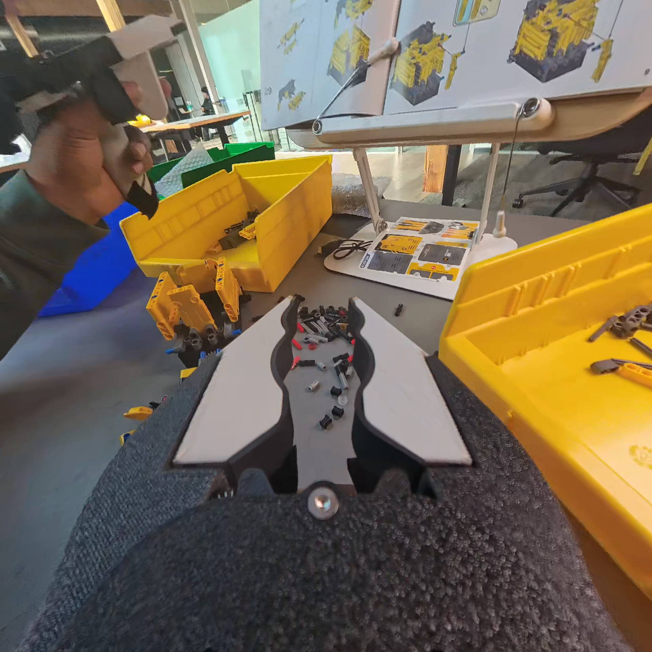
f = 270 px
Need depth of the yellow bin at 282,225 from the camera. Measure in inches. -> Around 13.7 inches.
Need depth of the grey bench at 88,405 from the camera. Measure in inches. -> Around 10.5 inches.
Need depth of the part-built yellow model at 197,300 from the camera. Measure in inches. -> Around 9.9 inches.
